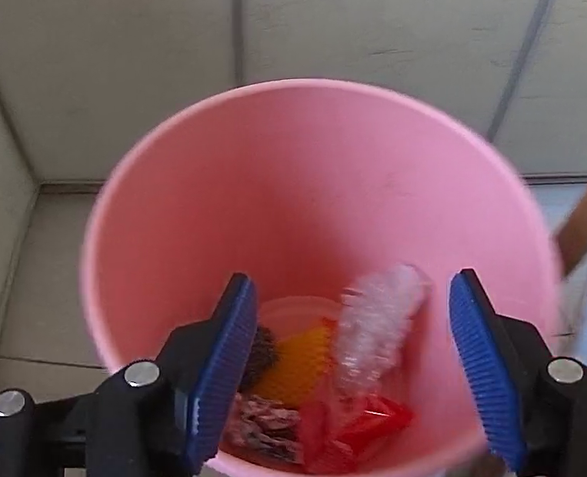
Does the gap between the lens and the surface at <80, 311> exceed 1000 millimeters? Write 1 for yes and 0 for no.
0

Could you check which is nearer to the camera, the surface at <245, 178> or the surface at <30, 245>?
The surface at <245, 178> is closest.

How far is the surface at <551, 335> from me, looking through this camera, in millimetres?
Depth: 184 millimeters.

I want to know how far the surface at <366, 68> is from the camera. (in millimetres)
Its depth is about 595 millimeters.

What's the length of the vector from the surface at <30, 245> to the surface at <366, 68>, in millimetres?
It comes to 621 millimeters.

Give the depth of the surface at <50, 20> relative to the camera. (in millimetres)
Roughly 502 millimeters from the viewpoint.

